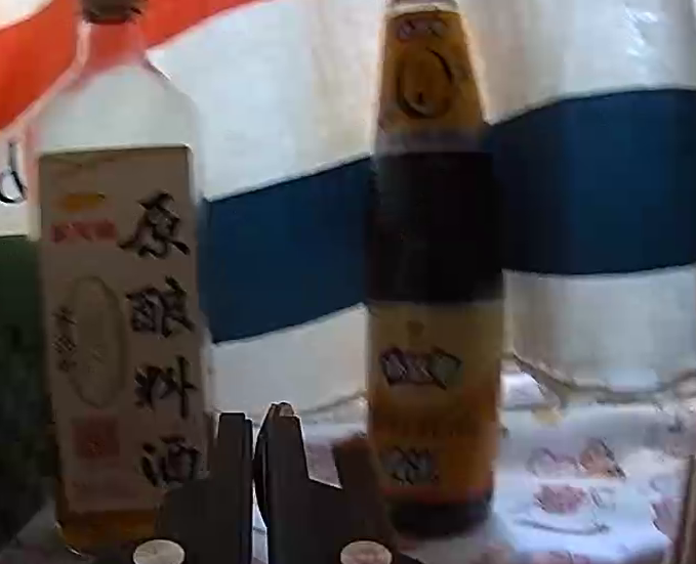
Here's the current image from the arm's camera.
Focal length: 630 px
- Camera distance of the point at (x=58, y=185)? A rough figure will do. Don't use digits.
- two hundred six millimetres
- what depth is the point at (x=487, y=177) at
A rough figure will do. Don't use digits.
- two hundred forty-five millimetres
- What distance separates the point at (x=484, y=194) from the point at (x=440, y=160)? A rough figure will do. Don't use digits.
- twenty-three millimetres
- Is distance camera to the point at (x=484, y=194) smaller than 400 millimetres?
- yes
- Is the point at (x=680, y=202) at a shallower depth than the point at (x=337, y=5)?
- yes
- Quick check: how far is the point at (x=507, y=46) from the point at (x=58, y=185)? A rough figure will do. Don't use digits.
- one hundred eighty millimetres
